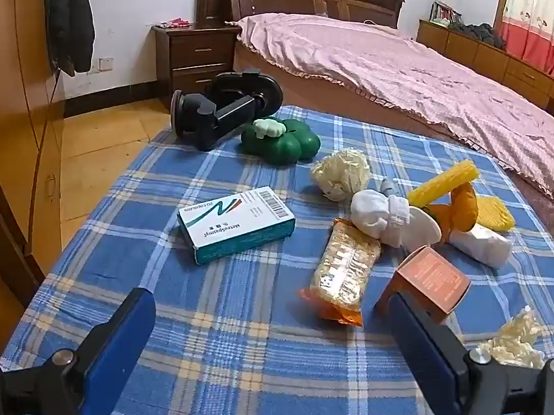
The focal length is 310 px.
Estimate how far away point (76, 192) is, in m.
1.13
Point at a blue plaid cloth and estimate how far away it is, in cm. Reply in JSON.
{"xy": [257, 378], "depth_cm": 17.0}
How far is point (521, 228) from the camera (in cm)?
31.9
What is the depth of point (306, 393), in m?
0.16
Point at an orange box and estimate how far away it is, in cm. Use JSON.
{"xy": [429, 281], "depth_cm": 18.7}
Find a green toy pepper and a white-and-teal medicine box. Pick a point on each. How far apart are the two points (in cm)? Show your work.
Green toy pepper: pixel (282, 142), depth ≈ 35.0 cm
White-and-teal medicine box: pixel (237, 223), depth ≈ 24.9 cm
Gap in the image plane ≈ 9.5 cm
Depth gap = 35.0 - 24.9 = 10.1 cm
Total distance = √(gap in the image plane² + depth gap²) = √(9.5² + 10.1²) = 13.9 cm
